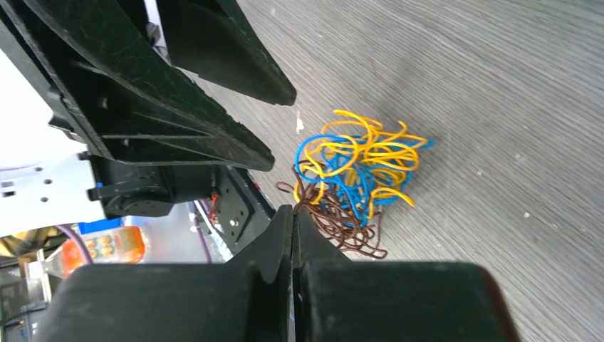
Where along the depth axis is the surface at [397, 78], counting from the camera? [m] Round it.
0.23 meters

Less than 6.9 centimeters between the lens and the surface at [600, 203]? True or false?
false

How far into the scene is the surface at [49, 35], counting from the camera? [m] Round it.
0.09 meters

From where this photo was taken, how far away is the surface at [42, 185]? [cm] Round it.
29 centimeters

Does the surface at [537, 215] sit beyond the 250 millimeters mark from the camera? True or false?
false

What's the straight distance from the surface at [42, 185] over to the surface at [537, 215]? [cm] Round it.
40 centimeters

